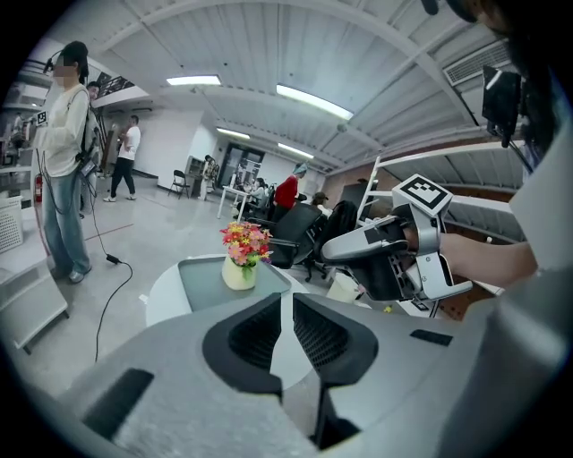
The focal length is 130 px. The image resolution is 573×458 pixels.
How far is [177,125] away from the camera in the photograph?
110.89 inches

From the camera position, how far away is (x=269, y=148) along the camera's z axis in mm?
4561

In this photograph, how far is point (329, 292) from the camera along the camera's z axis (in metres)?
1.371

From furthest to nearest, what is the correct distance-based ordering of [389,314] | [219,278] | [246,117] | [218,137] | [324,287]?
[218,137], [246,117], [324,287], [219,278], [389,314]

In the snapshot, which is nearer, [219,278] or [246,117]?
[219,278]

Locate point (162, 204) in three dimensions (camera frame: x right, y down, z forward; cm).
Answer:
(-272.6, -53.9, 233.2)

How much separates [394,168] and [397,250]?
76.04 inches

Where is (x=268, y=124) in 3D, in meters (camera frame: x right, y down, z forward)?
(-0.550, -3.091, 3.410)

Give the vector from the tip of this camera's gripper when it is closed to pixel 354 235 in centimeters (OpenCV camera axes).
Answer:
(7.8, -4.5, 5.2)

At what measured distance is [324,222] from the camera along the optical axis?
177.5 cm

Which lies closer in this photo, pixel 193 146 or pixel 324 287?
pixel 324 287

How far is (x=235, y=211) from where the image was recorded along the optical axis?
3.440 m

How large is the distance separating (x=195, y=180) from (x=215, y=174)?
673 mm

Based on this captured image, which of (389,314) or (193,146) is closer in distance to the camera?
(389,314)

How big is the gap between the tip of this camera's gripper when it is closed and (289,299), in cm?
34.8

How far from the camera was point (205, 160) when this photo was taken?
3.678 meters

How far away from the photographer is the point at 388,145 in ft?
7.455

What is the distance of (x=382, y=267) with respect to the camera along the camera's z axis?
15.3 centimetres

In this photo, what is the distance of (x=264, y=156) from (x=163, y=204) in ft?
11.983

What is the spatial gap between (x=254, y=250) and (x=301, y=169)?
2061 mm

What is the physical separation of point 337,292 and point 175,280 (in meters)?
1.349

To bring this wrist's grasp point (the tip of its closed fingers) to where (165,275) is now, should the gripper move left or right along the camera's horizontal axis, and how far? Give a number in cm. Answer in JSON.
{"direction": "left", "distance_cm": 35.3}

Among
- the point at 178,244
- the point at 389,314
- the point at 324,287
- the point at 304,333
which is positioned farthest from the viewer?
the point at 324,287

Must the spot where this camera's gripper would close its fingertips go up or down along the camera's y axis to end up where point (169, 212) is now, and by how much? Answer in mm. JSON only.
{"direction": "up", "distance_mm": 375}

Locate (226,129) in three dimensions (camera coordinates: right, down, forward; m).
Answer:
(-1.995, -3.288, 3.643)

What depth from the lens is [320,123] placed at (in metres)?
2.611

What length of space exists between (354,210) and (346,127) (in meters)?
1.617
